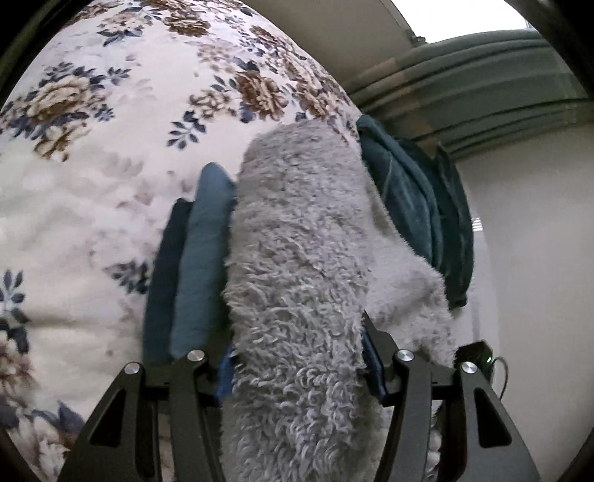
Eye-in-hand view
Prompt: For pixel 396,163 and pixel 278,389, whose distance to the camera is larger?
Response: pixel 396,163

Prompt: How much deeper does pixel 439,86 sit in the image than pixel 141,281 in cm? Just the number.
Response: 63.5

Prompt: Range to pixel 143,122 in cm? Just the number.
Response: 20.7

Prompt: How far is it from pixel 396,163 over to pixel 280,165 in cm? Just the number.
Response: 66.7

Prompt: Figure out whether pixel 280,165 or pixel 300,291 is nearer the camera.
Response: pixel 300,291

